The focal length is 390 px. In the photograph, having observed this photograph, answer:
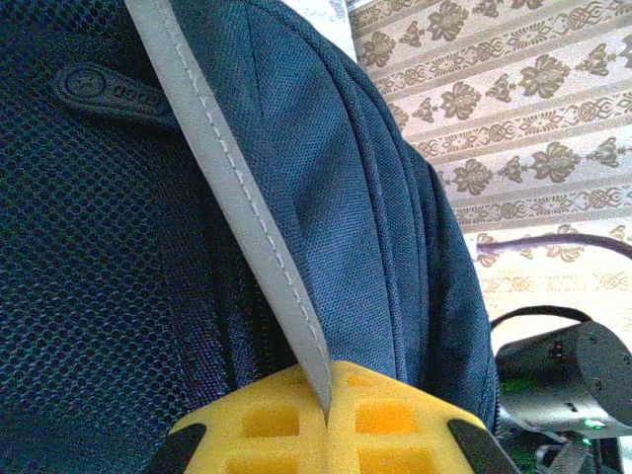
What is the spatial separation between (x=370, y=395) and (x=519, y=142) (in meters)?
0.706

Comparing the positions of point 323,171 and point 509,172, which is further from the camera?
point 509,172

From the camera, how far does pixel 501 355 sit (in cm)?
24.4

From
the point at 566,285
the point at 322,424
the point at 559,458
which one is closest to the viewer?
the point at 322,424

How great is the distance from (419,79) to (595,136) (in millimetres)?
312

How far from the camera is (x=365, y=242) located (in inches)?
4.87

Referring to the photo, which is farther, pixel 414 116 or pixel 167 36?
pixel 414 116

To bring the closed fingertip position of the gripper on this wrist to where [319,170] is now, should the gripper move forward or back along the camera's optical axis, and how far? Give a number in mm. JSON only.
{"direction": "forward", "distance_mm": 25}

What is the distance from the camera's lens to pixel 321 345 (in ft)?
0.246

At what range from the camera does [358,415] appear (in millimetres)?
70

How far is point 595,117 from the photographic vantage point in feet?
1.962

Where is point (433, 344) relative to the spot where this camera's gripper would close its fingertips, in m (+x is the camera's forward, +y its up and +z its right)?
(0.059, -0.008, 0.043)

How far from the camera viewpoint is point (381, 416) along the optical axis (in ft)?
0.233

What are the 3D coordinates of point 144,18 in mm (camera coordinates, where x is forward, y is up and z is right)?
(76, 44, -35)

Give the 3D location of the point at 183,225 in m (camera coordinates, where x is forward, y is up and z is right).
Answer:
(0.104, 0.003, -0.037)

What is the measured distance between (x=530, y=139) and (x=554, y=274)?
24.0 centimetres

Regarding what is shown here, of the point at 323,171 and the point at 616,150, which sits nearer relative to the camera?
the point at 323,171

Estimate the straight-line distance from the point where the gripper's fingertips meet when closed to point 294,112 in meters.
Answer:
0.077

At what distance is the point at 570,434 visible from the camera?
0.794 ft

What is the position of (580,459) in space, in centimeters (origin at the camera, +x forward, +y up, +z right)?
(24.9, -14.5, 17.0)

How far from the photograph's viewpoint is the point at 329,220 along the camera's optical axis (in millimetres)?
116

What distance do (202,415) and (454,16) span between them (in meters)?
0.782

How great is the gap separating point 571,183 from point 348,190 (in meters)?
0.662

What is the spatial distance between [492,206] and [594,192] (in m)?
0.158

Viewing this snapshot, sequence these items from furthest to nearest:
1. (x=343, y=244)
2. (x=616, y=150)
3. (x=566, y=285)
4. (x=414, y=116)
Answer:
(x=414, y=116), (x=566, y=285), (x=616, y=150), (x=343, y=244)

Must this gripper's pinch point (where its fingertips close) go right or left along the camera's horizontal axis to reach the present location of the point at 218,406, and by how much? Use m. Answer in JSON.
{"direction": "left", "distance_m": 0.020}

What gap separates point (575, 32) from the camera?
0.588 metres
